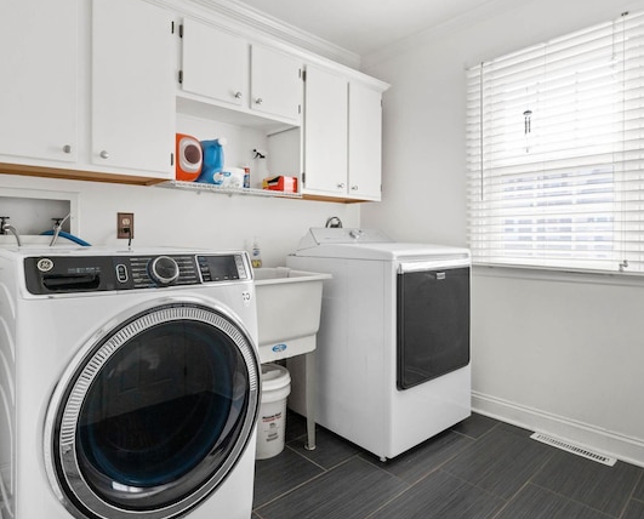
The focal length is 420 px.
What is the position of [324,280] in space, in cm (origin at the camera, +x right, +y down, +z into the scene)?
(1, 12, 238)

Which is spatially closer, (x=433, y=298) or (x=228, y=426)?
(x=228, y=426)

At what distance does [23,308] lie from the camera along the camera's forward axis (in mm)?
1060

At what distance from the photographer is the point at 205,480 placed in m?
1.39

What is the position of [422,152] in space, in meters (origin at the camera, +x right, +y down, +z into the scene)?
(0.70, -0.75, 2.97)

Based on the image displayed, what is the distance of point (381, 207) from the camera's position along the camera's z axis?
3.26 m

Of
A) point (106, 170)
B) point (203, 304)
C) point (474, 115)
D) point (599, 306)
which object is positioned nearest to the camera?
point (203, 304)

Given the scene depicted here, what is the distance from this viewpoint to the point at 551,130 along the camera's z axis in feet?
7.73

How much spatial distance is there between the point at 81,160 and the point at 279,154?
1229mm

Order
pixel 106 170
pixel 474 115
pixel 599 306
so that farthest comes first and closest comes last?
pixel 474 115 > pixel 599 306 > pixel 106 170

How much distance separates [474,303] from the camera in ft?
8.97

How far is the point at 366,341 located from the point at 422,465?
0.66 meters

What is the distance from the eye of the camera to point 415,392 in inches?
85.5

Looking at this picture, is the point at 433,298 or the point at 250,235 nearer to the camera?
the point at 433,298

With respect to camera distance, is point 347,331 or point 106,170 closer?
point 106,170

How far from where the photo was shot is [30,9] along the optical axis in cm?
157

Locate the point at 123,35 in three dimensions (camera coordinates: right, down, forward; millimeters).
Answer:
(-843, -948, 1796)

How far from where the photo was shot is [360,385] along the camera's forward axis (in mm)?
2192

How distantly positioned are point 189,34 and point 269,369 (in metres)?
1.73

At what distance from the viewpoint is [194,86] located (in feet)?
6.67

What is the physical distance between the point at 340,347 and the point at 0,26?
198 cm

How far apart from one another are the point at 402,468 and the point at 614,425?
3.70ft

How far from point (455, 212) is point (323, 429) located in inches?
62.9
